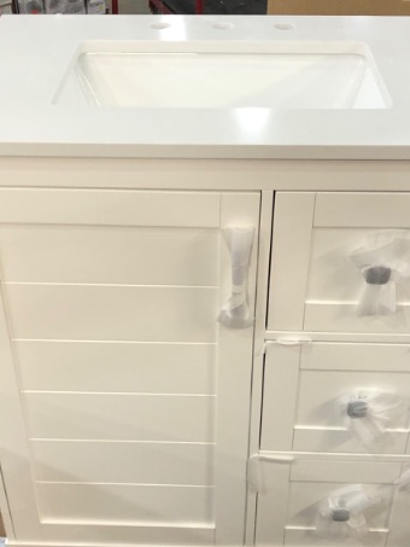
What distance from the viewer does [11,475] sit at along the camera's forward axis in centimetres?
130

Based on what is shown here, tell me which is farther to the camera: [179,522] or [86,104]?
[179,522]

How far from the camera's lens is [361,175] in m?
0.99

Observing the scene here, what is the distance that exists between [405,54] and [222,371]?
64 cm

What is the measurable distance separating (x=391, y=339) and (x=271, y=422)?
25 centimetres

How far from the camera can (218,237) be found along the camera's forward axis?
105 cm

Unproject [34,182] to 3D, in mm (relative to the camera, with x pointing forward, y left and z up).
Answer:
(1012, 235, 124)

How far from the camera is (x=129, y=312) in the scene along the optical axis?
3.70 ft

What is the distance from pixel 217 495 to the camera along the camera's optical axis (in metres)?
1.32

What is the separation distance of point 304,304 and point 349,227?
5.7 inches

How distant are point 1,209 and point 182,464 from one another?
1.84ft

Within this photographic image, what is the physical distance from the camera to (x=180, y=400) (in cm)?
122

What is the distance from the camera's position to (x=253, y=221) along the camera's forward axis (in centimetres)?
103

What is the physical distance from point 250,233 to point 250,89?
451 mm

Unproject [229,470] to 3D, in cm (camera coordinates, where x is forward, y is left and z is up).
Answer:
(129, -4, -35)

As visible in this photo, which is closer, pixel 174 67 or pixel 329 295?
pixel 329 295

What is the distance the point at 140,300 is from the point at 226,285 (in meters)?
0.13

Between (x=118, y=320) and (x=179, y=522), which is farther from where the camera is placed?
(x=179, y=522)

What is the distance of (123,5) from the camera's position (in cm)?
498

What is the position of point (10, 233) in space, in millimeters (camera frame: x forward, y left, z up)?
(1061, 281, 57)

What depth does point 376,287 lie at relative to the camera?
3.53 ft
